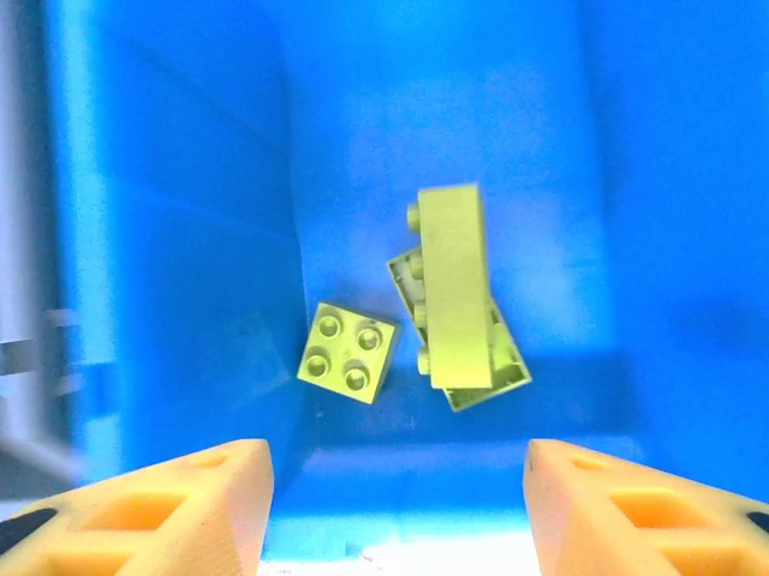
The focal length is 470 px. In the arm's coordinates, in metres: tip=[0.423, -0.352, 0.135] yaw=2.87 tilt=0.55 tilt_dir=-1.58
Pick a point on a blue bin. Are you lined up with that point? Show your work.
Blue bin: at (249, 144)
Spot straight below the gripper: (435, 394)
Offset right in the image ≈ -0.064 m
Offset up in the image ≈ 0.093 m
Image right, in the arm's axes = (cos(yaw), sin(yaw)) = (cos(2.87), sin(2.87)) = (-0.963, 0.268)
Image up, in the arm's axes = (-sin(yaw), cos(yaw)) = (-0.268, -0.963)
Move = offset right * image right + offset up * image up = -0.064 * (-0.963, 0.268) + 0.093 * (-0.268, -0.963) = (0.037, -0.107) m
Goal = tip + move = (0.423, -0.352) + (0.037, -0.107) = (0.460, -0.459) m
Length of the move = sqrt(0.037^2 + (-0.107)^2) = 0.113 m
Lined up (within 0.02 m)? 0.113 >= 0.02, so no
